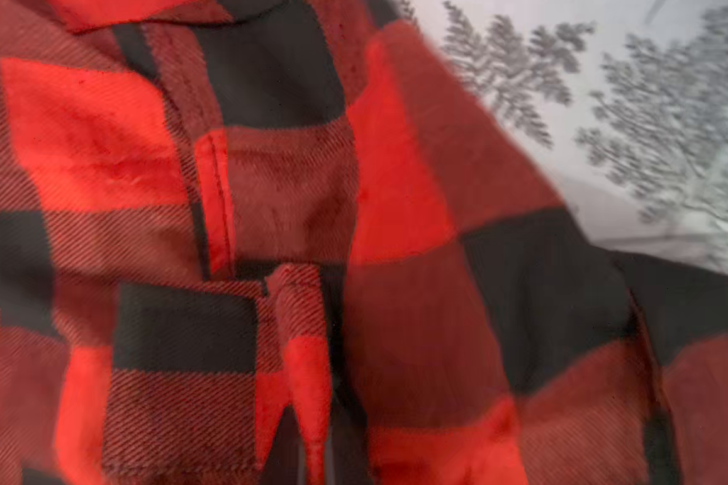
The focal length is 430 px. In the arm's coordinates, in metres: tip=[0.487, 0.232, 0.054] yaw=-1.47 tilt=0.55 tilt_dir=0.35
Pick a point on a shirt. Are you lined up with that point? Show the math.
Shirt: at (131, 211)
Where the gripper would land: (311, 433)
Gap right in the image ≈ -0.045 m
Gap up in the image ≈ 0.046 m
Image right, in the arm's axes = (cos(yaw), sin(yaw)) = (cos(-1.47), sin(-1.47)) = (0.101, -0.995)
Image up, in the arm's axes = (-sin(yaw), cos(yaw)) = (0.995, 0.101)
Move = gap right × image right + gap up × image up = -0.045 × (0.101, -0.995) + 0.046 × (0.995, 0.101) = (0.041, 0.049) m
New position = tip + move = (0.487, 0.232) + (0.041, 0.049) = (0.528, 0.281) m
Distance to move = √(0.041² + 0.049²) = 0.064 m
Lined up (within 0.02 m)? 0.064 ≥ 0.02, so no
